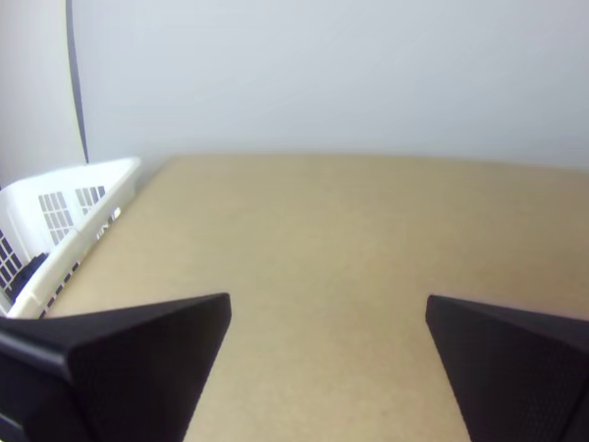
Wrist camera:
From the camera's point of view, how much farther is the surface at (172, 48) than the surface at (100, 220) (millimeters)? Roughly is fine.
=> 305 mm
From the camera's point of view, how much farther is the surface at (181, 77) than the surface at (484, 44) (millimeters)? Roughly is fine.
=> 125 mm
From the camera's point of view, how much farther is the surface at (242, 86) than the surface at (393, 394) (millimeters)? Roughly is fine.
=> 523 mm
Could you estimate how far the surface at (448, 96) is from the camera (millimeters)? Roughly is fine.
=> 678 mm
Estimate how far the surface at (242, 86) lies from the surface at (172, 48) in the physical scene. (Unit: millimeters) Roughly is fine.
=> 204 mm
